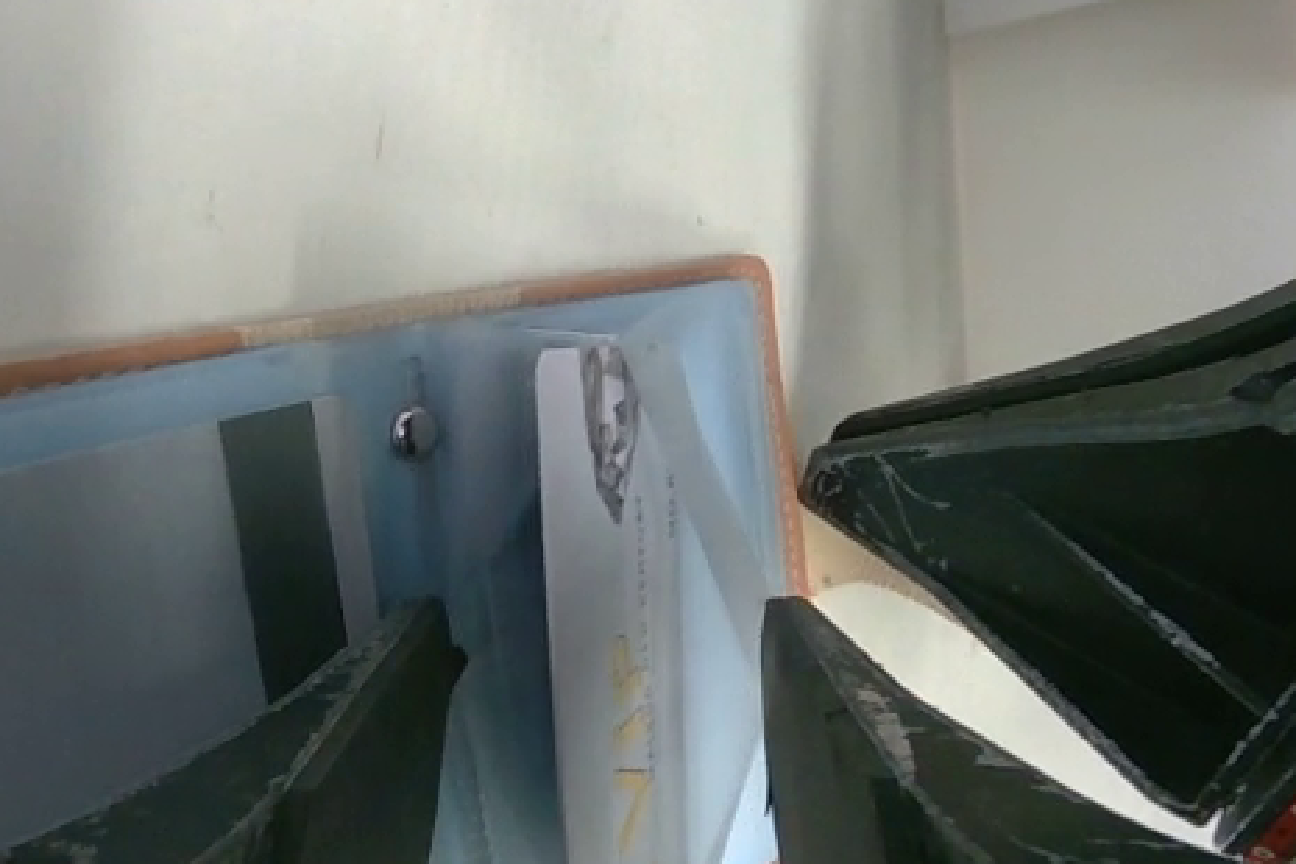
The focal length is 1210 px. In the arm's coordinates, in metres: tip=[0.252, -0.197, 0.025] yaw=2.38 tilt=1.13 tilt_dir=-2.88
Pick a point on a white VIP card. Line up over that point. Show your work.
White VIP card: pixel (608, 497)
Spot straight below the gripper: (581, 623)
Error right in the image ≈ 0.006 m
Error up in the image ≈ 0.015 m
Image right, in the arm's axes = (cos(yaw), sin(yaw)) = (cos(2.38), sin(2.38)) = (-0.724, 0.690)
Image up, in the arm's axes = (-sin(yaw), cos(yaw)) = (-0.690, -0.724)
Move = error right · image right + error up · image up = 0.006 · (-0.724, 0.690) + 0.015 · (-0.690, -0.724) = (-0.015, -0.007) m
New position = tip + move = (0.252, -0.197) + (-0.015, -0.007) = (0.237, -0.204) m
Distance to move = √((-0.015)² + (-0.007)²) = 0.017 m
Lined up already (within 0.02 m)? 0.017 < 0.02, so yes
